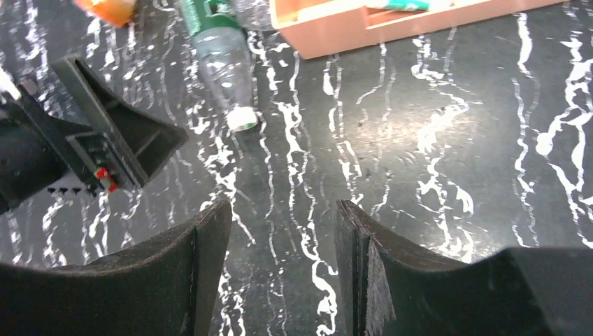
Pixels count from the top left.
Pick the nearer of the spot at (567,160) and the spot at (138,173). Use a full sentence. In the comparison between the spot at (567,160) and the spot at (138,173), the closer to the camera is the spot at (138,173).
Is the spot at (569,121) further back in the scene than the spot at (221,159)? Nope.
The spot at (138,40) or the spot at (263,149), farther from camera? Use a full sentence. Of the spot at (138,40) and the spot at (263,149), the one sitting further away is the spot at (138,40).
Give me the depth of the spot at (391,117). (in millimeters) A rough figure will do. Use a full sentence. The camera sees the spot at (391,117) at a depth of 333 mm.
